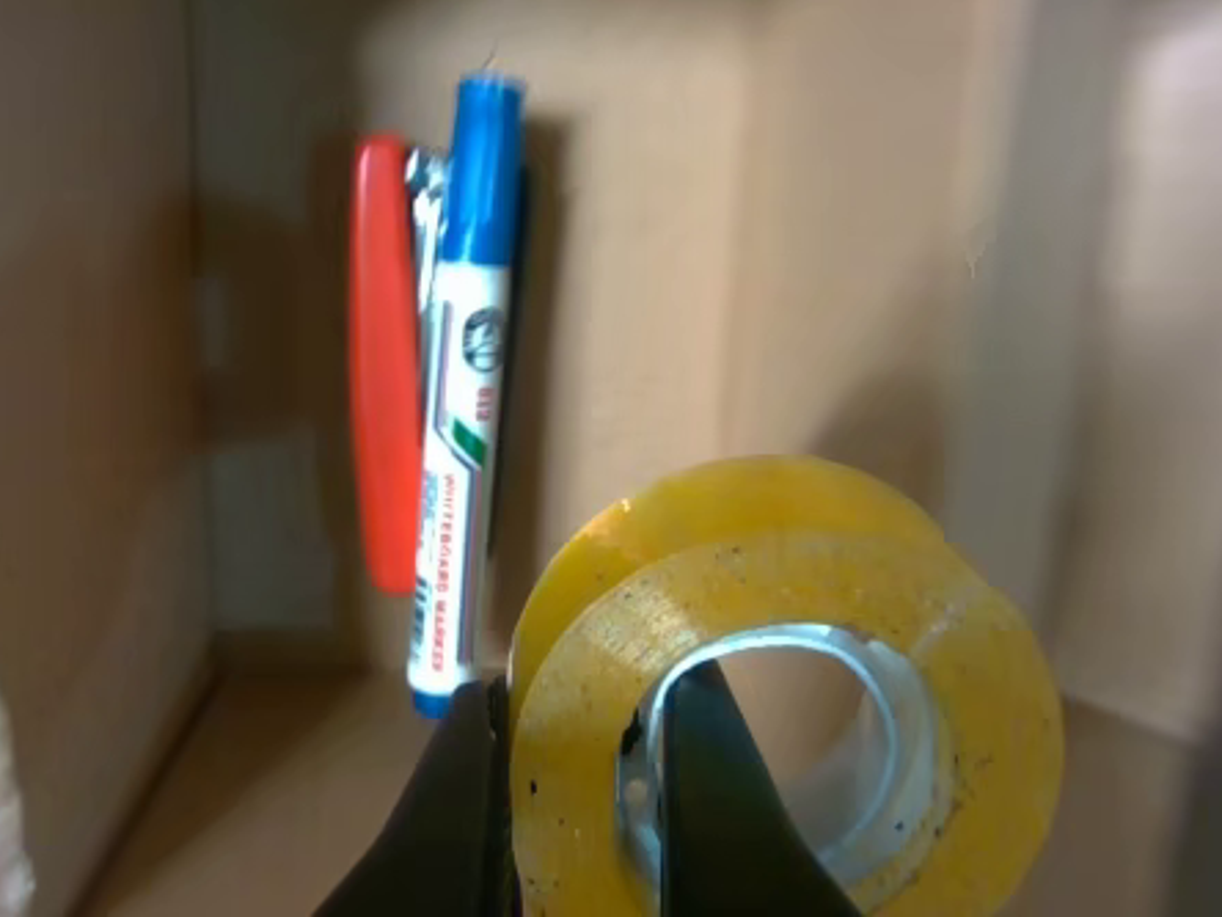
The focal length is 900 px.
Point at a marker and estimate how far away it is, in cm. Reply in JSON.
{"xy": [466, 348], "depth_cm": 19.1}
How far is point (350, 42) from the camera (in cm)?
20.3
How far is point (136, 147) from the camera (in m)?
0.179
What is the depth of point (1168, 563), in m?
0.265
